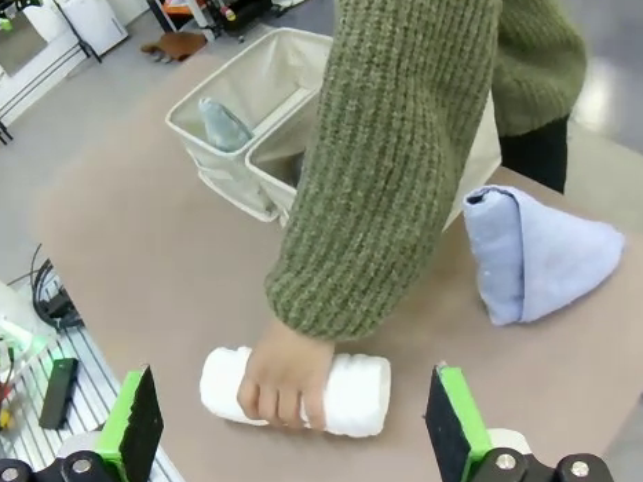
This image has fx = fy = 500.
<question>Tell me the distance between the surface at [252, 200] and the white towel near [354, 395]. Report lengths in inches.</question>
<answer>Best guess: 14.8 in.</answer>
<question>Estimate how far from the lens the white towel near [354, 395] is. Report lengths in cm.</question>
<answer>The camera is 47.0 cm from the white towel near [354, 395].</answer>
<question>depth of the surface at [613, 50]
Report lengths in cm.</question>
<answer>The camera is 202.9 cm from the surface at [613, 50].</answer>
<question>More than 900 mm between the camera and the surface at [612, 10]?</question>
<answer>Yes.</answer>
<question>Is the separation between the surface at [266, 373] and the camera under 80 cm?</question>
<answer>Yes.</answer>
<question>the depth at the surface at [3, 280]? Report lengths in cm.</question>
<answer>Approximately 235.2 cm.</answer>
